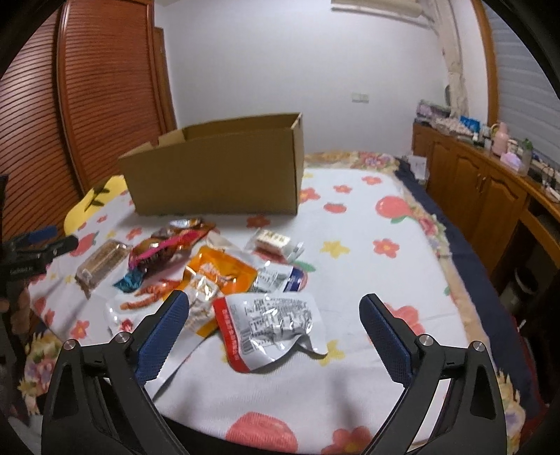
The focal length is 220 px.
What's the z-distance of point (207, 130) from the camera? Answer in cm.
46.6 cm
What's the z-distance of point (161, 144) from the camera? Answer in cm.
39.7 cm
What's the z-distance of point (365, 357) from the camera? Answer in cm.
13.4 cm
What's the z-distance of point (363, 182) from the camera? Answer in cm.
38.3 cm
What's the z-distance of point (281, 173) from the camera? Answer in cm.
27.3 cm
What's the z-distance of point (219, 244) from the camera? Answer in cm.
24.0 cm
